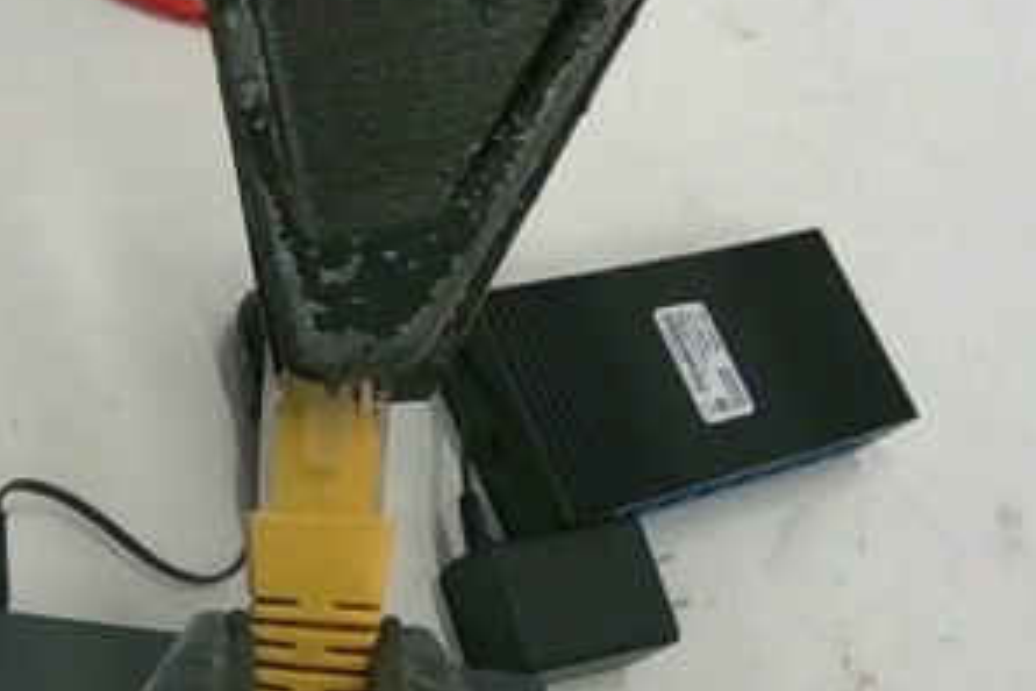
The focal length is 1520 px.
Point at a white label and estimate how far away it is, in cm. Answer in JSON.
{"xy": [685, 319], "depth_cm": 42.7}
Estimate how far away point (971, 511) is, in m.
0.483
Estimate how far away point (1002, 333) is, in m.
0.527
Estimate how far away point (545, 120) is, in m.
0.129
